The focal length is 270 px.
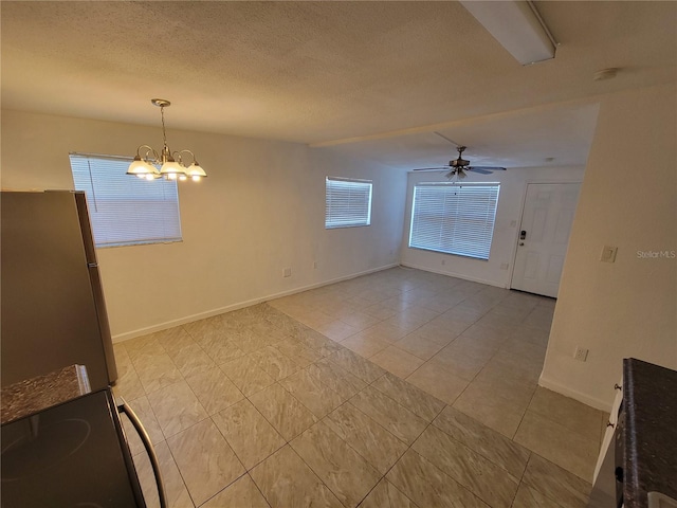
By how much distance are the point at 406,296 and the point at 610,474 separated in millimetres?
3353

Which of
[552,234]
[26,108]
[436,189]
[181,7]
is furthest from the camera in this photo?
[436,189]

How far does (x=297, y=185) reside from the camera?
417cm

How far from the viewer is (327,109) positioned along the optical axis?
228cm

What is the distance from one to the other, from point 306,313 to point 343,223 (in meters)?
1.99

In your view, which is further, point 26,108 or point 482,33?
point 26,108

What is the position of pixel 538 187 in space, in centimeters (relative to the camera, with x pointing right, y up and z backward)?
(333, 110, -454)

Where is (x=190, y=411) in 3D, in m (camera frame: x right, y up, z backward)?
(-1.12, -1.19, -2.07)

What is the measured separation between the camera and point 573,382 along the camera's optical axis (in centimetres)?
229

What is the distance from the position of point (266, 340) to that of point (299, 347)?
16.5 inches

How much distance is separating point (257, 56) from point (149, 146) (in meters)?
2.12

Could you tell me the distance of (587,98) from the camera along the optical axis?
73.8 inches

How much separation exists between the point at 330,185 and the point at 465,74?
127 inches

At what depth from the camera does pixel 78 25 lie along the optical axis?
44.8 inches

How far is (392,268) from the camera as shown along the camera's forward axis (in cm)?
629

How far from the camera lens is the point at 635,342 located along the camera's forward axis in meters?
1.97

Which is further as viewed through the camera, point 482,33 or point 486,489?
point 486,489

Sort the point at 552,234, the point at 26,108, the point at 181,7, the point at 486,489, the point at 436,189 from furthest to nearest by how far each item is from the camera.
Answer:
the point at 436,189 > the point at 552,234 > the point at 26,108 > the point at 486,489 > the point at 181,7

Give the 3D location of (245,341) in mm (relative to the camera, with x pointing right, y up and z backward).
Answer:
(-1026, -968, -3027)

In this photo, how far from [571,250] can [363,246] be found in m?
3.64

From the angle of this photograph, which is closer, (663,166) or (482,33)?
(482,33)

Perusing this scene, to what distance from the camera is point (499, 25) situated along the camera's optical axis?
106 cm

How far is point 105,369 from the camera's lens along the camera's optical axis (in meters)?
2.24
